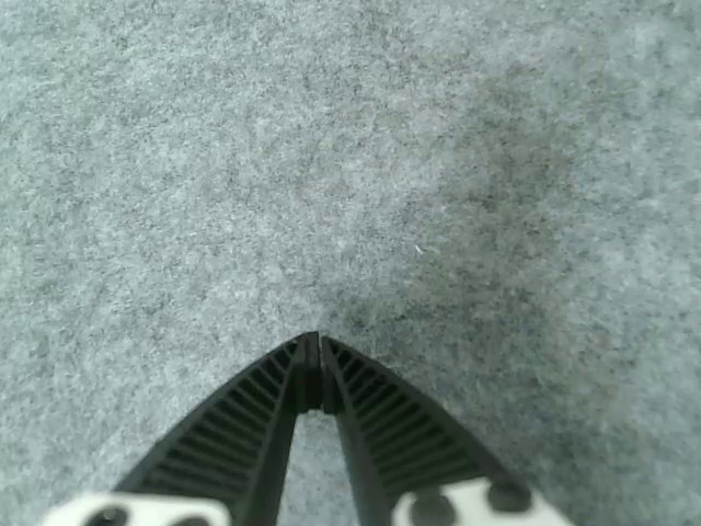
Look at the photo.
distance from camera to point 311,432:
15 centimetres
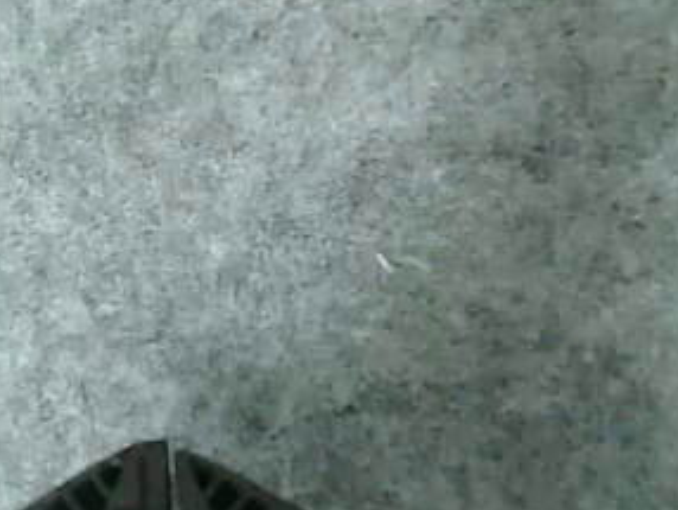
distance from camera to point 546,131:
17 centimetres
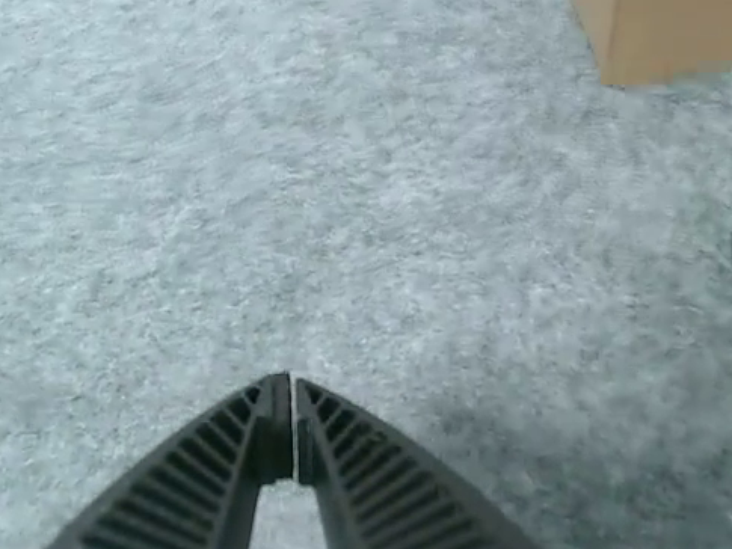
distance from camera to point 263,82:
28 centimetres
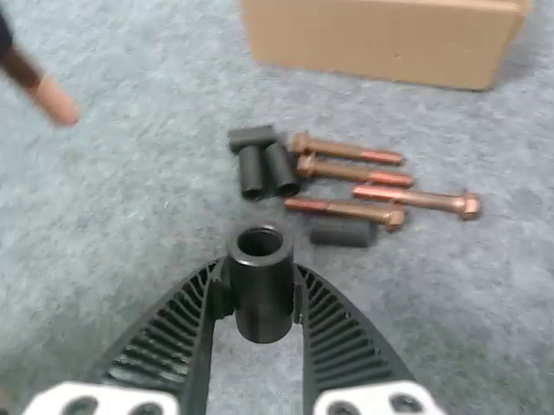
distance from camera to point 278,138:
29 centimetres
